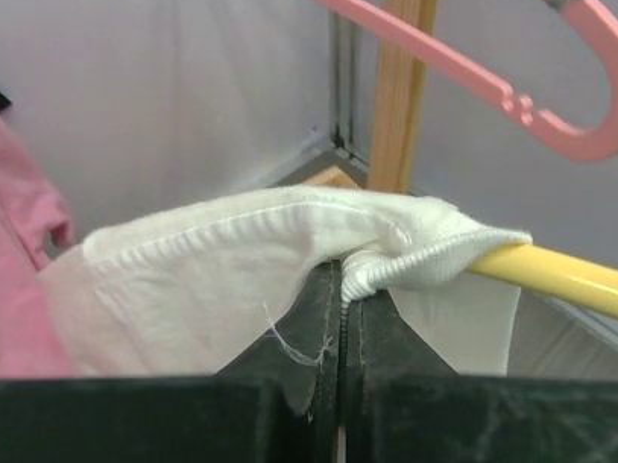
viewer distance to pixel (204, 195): 78.4 centimeters
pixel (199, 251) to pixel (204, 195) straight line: 63.7 centimeters
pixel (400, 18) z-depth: 45.8 centimeters
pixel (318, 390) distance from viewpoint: 7.4 centimeters
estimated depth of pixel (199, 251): 15.9 centimeters
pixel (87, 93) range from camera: 58.7 centimeters
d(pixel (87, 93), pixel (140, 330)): 46.9 centimeters
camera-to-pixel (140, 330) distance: 17.9 centimeters
